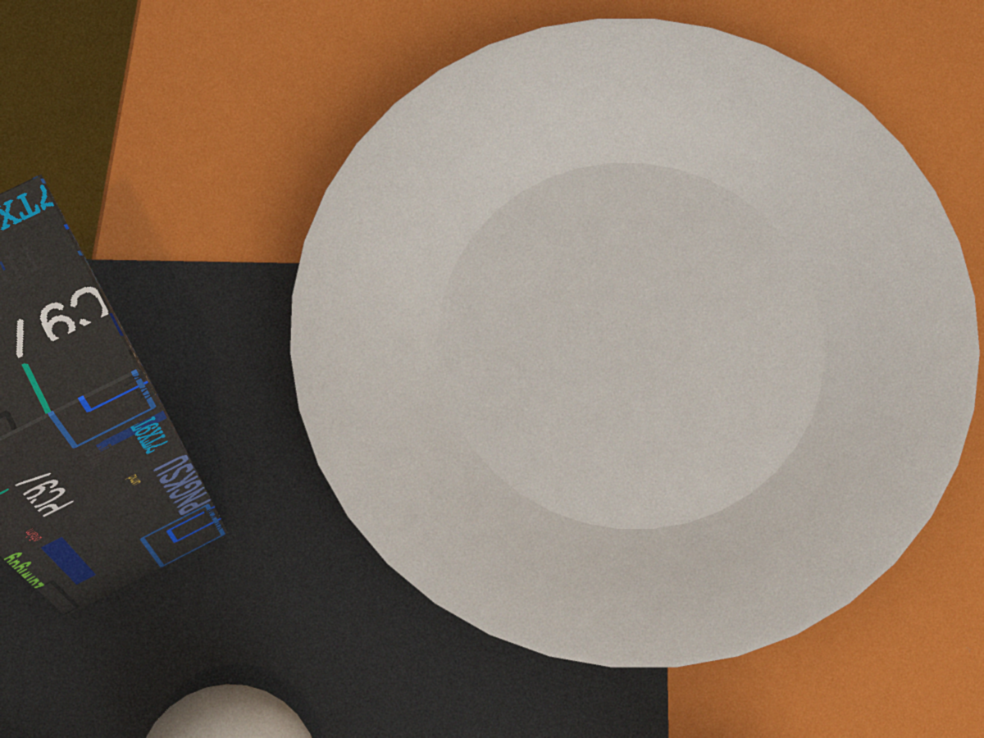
Operator: I want to know how far the plate seen at 635,343 is from the camera. [inches] Reply in plain English.
Robot: Depth: 29.2 inches.
Operator: Please compute the straight-line distance between the plate seen at 635,343 and the spot at pixel 707,79. [inches] Reply in plain English.
Robot: Just about 4.5 inches.
Operator: 20 inches: is the spot at pixel 347,76 farther than that from the camera?
Robot: Yes
Operator: the depth at the spot at pixel 398,301? [inches] Reply in plain English.
Robot: Depth: 29.2 inches.
Operator: Now find how far the spot at pixel 717,613 is from the spot at pixel 877,390. [inches] Reply in plain English.
Robot: About 4.4 inches apart.
Operator: What is the direct line distance between the spot at pixel 347,76 and the spot at pixel 569,512? [inches] Reply in plain English.
Robot: That's roughly 8.2 inches.
